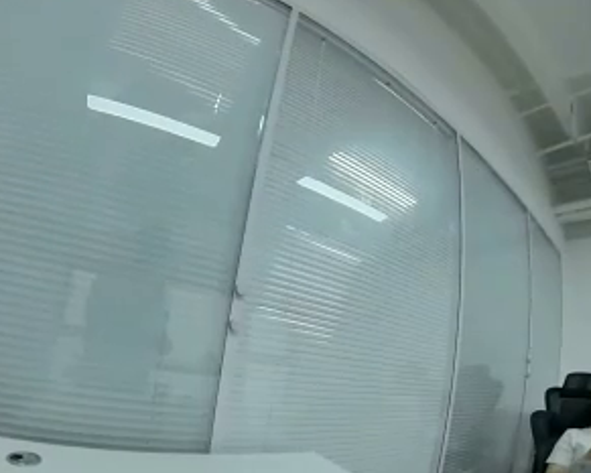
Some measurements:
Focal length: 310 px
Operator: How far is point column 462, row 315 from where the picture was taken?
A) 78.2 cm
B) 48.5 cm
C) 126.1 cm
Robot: C
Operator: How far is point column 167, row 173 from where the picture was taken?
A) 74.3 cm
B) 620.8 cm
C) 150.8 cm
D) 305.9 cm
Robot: A
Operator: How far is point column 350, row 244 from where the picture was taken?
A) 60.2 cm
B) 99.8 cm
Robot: B
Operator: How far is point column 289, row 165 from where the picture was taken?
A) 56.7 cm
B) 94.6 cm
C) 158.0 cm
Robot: B
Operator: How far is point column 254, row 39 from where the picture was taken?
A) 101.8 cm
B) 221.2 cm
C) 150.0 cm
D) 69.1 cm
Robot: A
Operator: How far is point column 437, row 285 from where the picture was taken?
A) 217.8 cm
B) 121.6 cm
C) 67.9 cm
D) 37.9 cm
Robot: B
